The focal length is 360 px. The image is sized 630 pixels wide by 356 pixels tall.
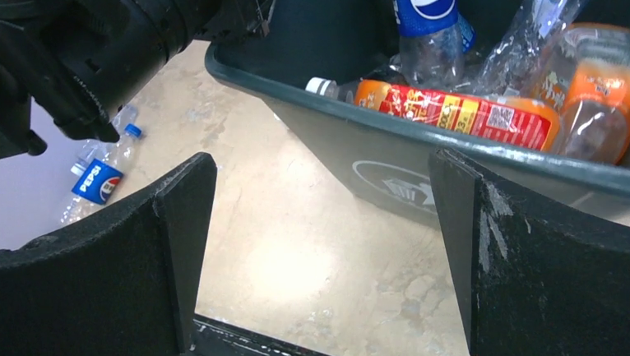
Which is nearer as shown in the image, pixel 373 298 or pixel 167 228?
pixel 167 228

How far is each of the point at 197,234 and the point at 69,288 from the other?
6.0 cm

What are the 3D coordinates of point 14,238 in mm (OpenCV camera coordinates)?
(-567, 115, 666)

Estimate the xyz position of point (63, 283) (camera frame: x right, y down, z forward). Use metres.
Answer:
(-0.048, 0.020, 0.067)

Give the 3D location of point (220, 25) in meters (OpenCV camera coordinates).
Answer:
(-0.063, -0.102, 0.236)

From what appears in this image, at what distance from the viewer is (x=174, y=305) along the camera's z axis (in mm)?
109

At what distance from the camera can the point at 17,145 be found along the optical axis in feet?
0.543

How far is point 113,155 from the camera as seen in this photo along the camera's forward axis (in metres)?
0.807

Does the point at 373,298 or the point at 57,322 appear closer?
the point at 57,322

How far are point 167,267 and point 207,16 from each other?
173 millimetres

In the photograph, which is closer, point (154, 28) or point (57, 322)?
point (57, 322)

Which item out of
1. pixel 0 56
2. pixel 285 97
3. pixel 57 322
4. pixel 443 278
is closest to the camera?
pixel 57 322

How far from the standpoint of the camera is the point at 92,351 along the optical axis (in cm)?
7.5

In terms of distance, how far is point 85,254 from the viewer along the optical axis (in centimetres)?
7.2

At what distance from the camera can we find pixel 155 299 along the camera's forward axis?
99 millimetres

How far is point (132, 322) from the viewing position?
8.9 centimetres

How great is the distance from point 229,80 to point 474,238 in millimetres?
198

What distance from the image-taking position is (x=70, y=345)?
0.069 m

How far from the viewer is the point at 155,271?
98 millimetres

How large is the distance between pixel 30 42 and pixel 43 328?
0.426ft

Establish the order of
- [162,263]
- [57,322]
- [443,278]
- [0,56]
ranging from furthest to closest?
[443,278] → [0,56] → [162,263] → [57,322]

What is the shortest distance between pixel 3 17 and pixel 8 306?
0.443 ft
